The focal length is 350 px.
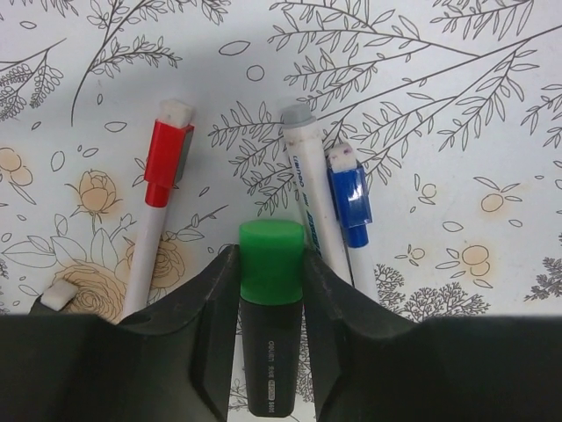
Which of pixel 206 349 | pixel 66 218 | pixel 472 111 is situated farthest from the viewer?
pixel 66 218

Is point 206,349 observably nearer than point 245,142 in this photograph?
Yes

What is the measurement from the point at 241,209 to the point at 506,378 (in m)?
0.12

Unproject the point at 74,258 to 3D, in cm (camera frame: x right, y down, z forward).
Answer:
(-9.3, 2.0, 15.8)

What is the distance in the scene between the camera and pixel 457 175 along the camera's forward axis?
0.14m

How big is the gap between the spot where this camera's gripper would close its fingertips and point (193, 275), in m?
0.04

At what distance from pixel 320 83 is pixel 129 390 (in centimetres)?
11.5

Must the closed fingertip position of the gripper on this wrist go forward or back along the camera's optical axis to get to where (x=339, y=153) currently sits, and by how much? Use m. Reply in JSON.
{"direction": "back", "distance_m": 0.021}

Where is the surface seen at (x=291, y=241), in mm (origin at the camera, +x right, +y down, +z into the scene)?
(6, 10, 132)

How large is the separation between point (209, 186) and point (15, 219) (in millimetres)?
91

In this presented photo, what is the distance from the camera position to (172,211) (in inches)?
5.80

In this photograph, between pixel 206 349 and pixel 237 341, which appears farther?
pixel 237 341

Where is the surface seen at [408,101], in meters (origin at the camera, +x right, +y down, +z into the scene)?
(0.050, -0.042, 0.126)

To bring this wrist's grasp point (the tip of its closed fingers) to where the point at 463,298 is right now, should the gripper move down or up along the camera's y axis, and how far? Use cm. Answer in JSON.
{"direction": "down", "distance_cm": 2.0}

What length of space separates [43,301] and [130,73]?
10.8cm

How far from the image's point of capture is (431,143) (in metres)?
0.13

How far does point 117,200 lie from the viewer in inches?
5.78

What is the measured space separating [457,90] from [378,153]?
3.5cm

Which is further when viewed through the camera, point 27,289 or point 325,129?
point 27,289

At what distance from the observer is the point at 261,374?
0.515 feet

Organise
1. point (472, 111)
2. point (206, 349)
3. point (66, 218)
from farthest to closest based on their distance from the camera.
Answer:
point (66, 218) → point (472, 111) → point (206, 349)

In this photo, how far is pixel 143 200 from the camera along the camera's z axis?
0.479 feet

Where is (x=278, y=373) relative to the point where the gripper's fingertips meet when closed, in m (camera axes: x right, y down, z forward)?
(0.003, 0.054, 0.007)

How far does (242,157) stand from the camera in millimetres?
137

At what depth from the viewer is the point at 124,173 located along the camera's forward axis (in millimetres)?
142

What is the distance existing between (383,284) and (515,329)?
0.13 metres

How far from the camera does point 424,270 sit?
151 millimetres
